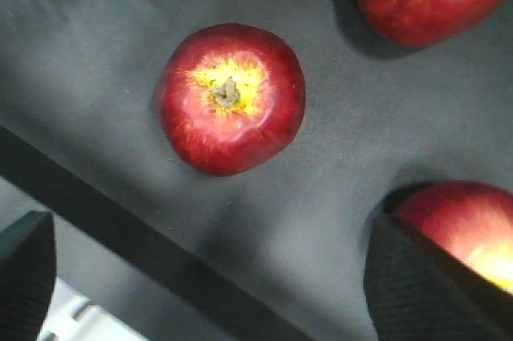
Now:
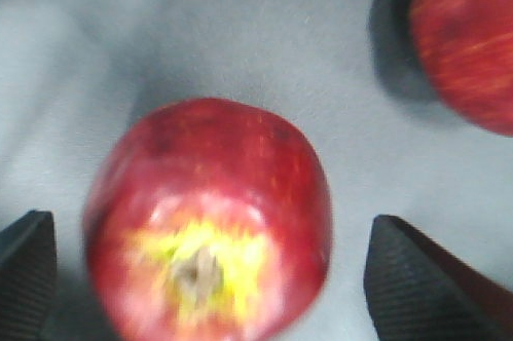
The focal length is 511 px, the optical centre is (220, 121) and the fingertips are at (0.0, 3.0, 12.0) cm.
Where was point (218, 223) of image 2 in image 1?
[236, 62]
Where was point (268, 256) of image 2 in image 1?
[263, 77]
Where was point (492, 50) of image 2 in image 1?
out of view
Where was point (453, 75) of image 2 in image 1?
[373, 4]
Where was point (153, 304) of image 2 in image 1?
[202, 106]
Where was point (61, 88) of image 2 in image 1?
[138, 38]
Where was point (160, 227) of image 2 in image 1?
[205, 68]
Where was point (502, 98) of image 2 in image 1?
[397, 10]
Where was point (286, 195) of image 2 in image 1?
[273, 51]
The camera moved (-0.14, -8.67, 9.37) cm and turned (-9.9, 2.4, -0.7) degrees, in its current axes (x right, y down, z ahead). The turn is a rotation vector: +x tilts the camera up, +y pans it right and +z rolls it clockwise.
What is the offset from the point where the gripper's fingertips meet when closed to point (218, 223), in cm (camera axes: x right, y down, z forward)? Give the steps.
Same point in image 1: (236, 62)
Lens distortion: small
Corrected for the turn = (236, 62) rotated by (9.9, -2.4, 0.7) degrees = (216, -30)
Disparity in y = -30 - 223 = -253 px
Pixels from centre = -30 - 121 = -151 px
Depth = (focal length * move down - pixels from centre * move ahead) / disparity = (511 * (-8.67) - (-151) * 9.37) / (-253) = (-4430.37 - (-1414.87)) / (-253) = -3015.5 / (-253) = 11.9 cm
Right of the camera = (x - centre x) * depth / focal length = (218 - 220) * 11.9 / 511 = 0.0 cm
Down from the camera = (y - centre y) * depth / focal length = (223 - 121) * 11.9 / 511 = 2.4 cm
From the fingertips = (right, down, depth) - fingertips = (0.0, 2.4, 11.9) - (0.0, 3.0, 12.0) = (0.0, -0.6, -0.1) cm
Between the fingers? yes
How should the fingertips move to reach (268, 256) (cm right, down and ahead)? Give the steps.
Same point in image 1: (263, 77)
Lens distortion: small
Corrected for the turn = (263, 77) rotated by (9.9, -2.4, 0.7) degrees = (244, -14)
Disparity in y = -14 - 256 = -270 px
Pixels from centre = -14 - 121 = -135 px
Depth = (focal length * move down - pixels from centre * move ahead) / disparity = (511 * (-8.67) - (-135) * 9.37) / (-270) = (-4430.37 - (-1264.95)) / (-270) = -3165.42 / (-270) = 11.7 cm
Right of the camera = (x - centre x) * depth / focal length = (268 - 220) * 11.7 / 511 = 1.1 cm
Down from the camera = (y - centre y) * depth / focal length = (256 - 121) * 11.7 / 511 = 3.1 cm
From the fingertips = (right, down, depth) - fingertips = (1.1, 3.1, 11.7) - (0.0, 3.0, 12.0) = (1.1, 0.1, -0.3) cm
Between the fingers? yes
